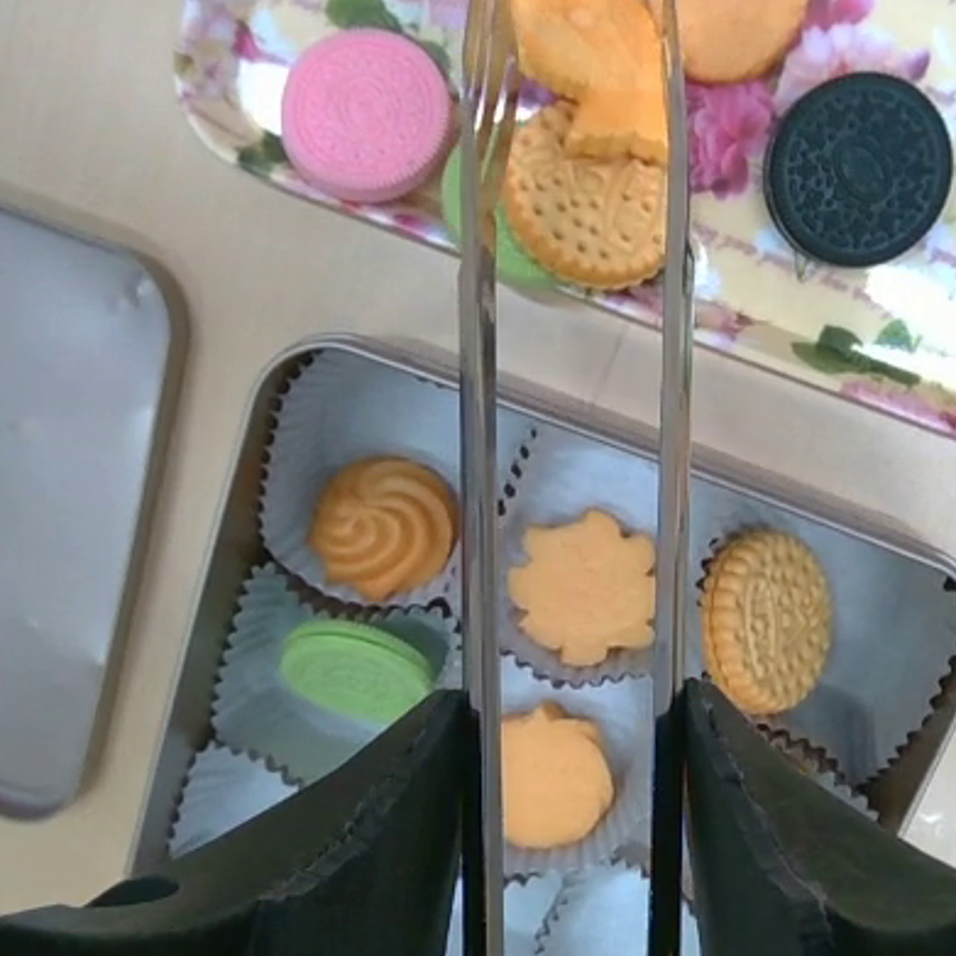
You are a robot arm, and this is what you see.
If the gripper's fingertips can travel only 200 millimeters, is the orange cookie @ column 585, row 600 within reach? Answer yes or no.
Yes.
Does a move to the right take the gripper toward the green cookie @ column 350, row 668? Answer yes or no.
No.
